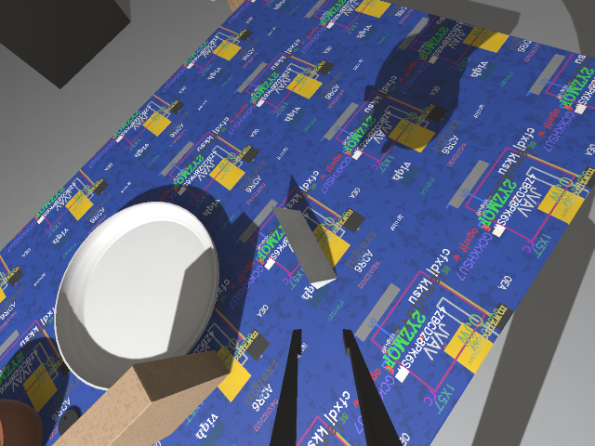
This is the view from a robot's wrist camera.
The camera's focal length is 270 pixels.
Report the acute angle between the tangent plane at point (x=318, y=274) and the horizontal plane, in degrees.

61

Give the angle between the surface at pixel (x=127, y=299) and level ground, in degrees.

0

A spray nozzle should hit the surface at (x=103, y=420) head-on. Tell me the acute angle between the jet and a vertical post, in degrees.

0

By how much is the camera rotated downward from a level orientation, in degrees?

66

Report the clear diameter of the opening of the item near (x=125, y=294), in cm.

21.9

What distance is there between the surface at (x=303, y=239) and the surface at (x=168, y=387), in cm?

18.3

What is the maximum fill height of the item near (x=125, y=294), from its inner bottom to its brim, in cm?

2.2

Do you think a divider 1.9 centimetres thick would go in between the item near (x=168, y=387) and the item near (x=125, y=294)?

No.

